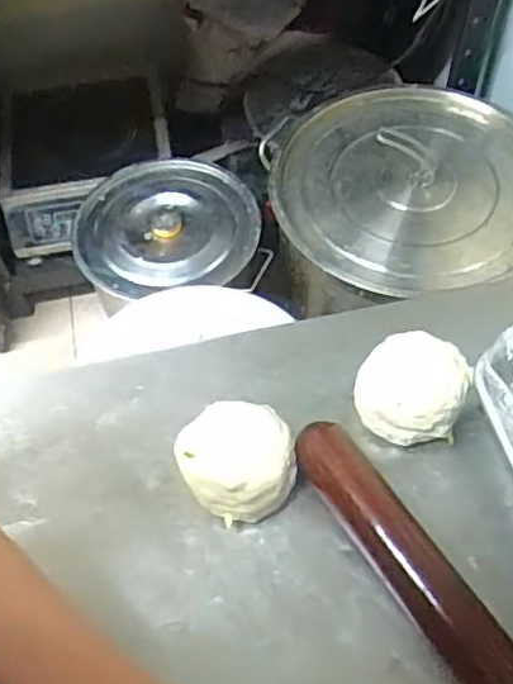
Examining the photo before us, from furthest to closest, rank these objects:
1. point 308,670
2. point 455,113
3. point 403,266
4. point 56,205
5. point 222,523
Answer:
point 56,205 → point 455,113 → point 403,266 → point 222,523 → point 308,670

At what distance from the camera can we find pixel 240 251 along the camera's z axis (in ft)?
4.062

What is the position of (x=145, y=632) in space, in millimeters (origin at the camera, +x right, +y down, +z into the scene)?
(-71, 184, 454)

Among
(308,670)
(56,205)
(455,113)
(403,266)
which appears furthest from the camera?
(56,205)

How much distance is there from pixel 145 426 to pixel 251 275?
723 millimetres

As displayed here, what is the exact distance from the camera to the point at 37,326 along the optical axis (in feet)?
5.533

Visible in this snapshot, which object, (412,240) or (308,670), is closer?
(308,670)

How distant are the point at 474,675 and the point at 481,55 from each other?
112.1cm

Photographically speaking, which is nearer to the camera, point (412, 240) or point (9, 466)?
point (9, 466)

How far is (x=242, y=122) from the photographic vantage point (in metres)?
1.616

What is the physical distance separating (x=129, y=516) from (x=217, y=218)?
84.3 centimetres

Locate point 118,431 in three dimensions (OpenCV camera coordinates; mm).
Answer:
(-101, 65, 528)

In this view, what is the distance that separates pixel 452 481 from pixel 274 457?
13.2 centimetres

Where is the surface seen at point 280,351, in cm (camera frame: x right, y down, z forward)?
(1.8, 0.7, 53.8)

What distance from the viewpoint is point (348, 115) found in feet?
4.206

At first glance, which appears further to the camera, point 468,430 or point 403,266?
point 403,266

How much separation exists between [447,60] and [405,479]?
3.348ft

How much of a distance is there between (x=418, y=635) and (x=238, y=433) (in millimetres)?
168

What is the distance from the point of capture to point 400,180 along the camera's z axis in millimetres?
1175

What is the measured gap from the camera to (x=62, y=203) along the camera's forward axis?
1.475 metres

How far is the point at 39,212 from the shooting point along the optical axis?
1.486 m

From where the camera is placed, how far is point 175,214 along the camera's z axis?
1248 millimetres

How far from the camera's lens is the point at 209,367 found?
548 millimetres
